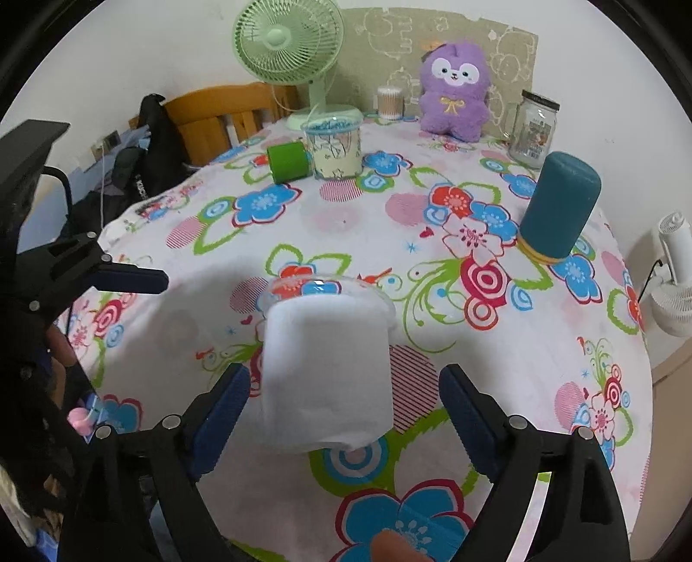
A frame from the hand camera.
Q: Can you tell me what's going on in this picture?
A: A black gripper is reaching toward a white cylindrical object on a table with a flowery cloth, with a few containers, a plush toy and a fan further back.
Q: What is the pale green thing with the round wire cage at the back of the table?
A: An electric fan
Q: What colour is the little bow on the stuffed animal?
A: Yellow
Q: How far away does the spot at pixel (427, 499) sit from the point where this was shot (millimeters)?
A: Around 115 millimetres.
